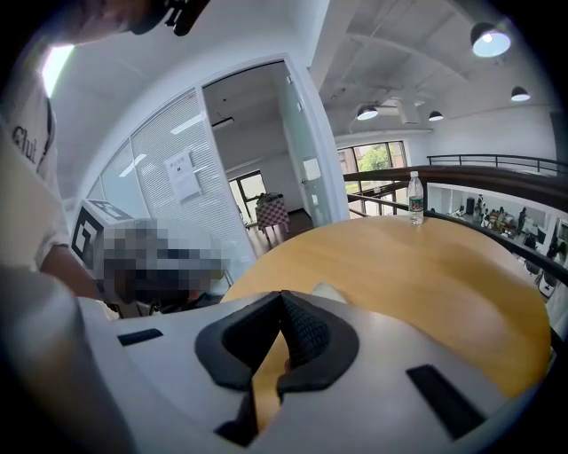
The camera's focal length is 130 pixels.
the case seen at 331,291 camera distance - 277 mm.
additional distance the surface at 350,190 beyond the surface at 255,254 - 2996 mm.
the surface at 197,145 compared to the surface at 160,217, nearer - The surface at 197,145.
